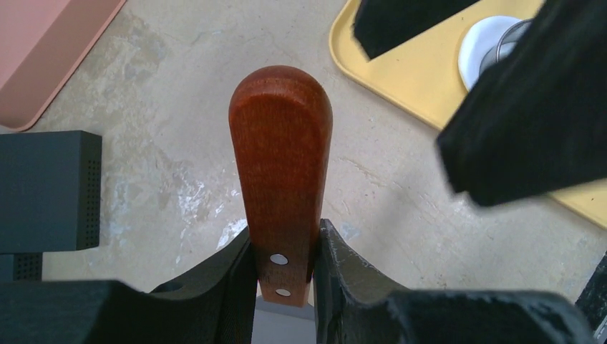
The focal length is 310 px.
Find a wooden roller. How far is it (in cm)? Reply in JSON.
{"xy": [281, 116], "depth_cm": 6.9}
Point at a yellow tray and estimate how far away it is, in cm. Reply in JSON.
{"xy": [411, 75], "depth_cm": 26.3}
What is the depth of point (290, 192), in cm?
8.8
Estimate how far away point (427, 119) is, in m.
0.253
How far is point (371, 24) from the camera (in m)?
0.097
